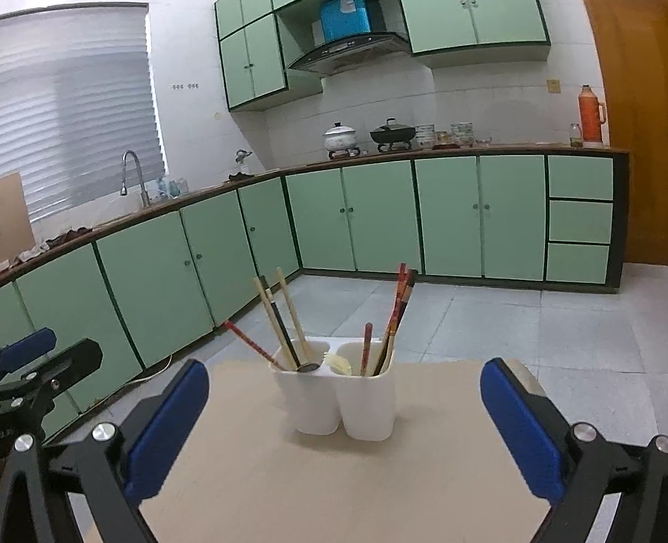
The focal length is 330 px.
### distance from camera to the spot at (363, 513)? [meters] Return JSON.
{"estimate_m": 0.299}

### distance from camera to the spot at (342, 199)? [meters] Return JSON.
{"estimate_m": 2.062}

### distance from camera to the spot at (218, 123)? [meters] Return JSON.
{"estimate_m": 2.332}

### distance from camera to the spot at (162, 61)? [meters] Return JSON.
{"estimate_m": 1.815}

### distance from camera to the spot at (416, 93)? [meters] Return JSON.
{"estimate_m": 2.027}

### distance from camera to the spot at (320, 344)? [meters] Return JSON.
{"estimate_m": 0.439}

